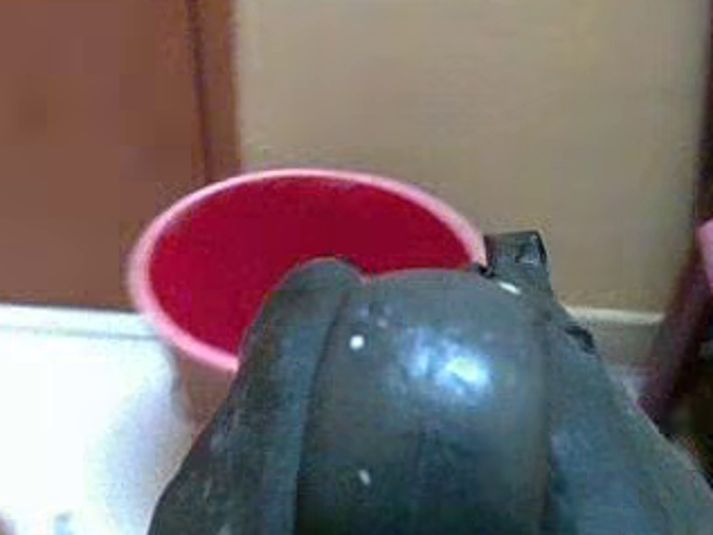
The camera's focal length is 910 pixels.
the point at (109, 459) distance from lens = 38.9 in
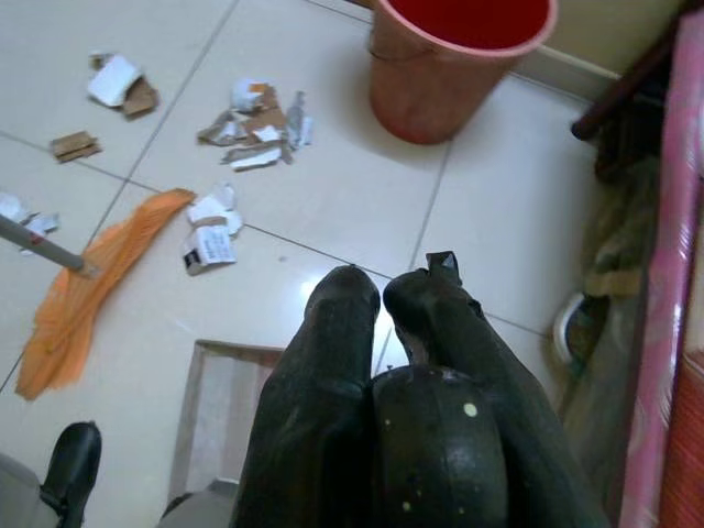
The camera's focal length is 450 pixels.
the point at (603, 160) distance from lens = 35.3 in
